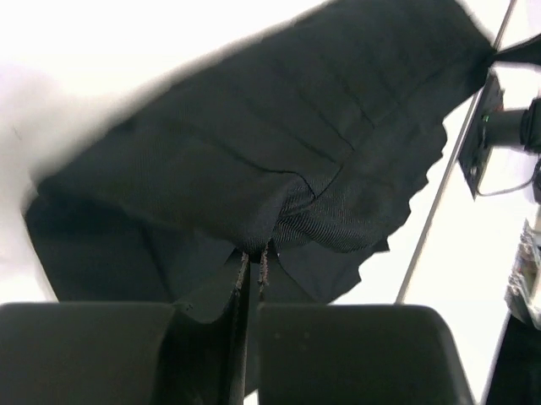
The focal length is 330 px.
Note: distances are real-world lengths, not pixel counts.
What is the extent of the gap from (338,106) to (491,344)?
847mm

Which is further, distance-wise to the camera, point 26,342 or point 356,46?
point 356,46

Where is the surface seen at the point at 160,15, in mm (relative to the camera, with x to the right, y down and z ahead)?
(-68, -118, 203)

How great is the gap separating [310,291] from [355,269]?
7.6cm

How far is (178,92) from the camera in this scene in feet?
0.695

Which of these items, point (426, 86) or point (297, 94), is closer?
point (297, 94)

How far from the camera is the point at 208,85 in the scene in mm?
222

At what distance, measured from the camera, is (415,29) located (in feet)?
0.994

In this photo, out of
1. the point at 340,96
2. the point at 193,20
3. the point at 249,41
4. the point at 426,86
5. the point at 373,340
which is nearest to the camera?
the point at 373,340

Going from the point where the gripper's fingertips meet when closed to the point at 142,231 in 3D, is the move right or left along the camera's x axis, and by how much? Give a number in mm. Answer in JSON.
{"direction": "left", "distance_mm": 72}

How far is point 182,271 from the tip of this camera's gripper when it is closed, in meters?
0.094

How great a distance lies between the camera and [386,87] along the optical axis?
29.4 cm

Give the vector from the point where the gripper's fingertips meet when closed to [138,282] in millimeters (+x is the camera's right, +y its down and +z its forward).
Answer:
(-76, 31, 55)

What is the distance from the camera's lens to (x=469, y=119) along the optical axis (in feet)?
1.768

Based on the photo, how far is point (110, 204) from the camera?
0.181m

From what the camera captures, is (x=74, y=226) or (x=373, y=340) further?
(x=74, y=226)

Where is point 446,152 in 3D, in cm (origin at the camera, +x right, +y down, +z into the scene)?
(26.6, -8.1, 49.8)

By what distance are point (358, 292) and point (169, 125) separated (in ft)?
0.953

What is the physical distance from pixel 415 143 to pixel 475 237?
359 mm

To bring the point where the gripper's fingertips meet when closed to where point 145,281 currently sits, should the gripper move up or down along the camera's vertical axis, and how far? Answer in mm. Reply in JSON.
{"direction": "down", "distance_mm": 31}

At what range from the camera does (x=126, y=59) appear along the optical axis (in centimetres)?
19.4

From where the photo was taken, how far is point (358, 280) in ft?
1.243

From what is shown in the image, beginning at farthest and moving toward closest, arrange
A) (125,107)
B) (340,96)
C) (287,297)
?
(340,96)
(125,107)
(287,297)

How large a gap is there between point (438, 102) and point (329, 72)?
14.0cm

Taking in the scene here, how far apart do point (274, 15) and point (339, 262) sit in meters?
0.238

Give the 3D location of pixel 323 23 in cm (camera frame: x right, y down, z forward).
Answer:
(4.4, -15.1, 27.3)

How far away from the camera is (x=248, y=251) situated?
0.123 meters
